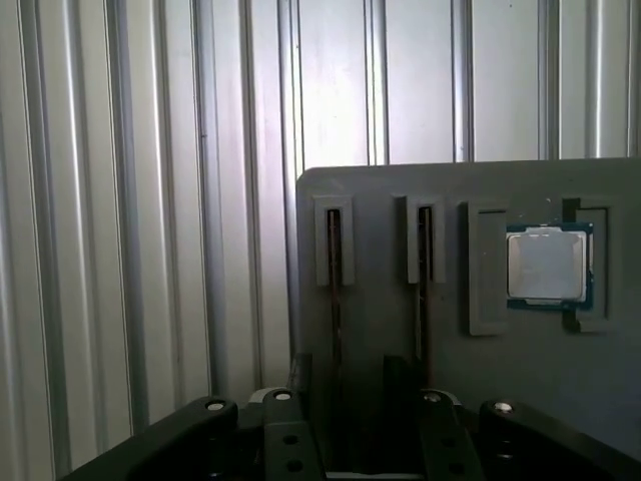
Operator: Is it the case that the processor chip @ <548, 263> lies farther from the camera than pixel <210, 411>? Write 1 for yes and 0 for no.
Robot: 1
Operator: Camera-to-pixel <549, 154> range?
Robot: 0.179 metres.
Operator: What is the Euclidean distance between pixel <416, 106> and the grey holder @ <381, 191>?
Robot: 0.044 metres.
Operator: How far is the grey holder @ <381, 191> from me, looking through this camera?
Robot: 0.173 metres.
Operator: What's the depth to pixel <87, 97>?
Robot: 0.182 metres.
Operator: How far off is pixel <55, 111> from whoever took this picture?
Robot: 0.183 metres.
